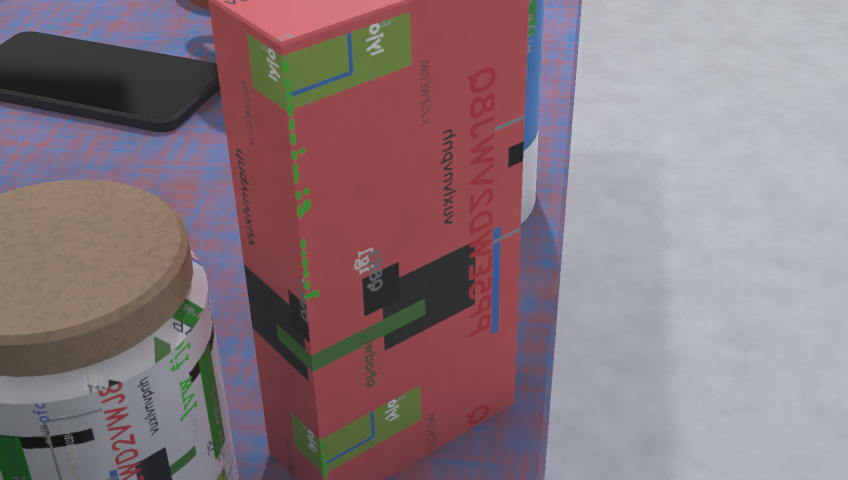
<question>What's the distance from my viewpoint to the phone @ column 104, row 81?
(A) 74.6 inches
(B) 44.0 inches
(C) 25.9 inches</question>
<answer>C</answer>
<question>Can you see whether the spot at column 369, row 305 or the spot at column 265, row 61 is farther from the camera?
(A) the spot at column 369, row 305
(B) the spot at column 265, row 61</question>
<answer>A</answer>
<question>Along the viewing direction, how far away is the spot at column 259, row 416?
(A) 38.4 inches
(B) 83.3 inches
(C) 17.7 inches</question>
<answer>C</answer>
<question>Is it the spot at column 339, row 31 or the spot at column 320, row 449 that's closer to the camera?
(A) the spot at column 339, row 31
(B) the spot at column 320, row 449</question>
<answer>A</answer>
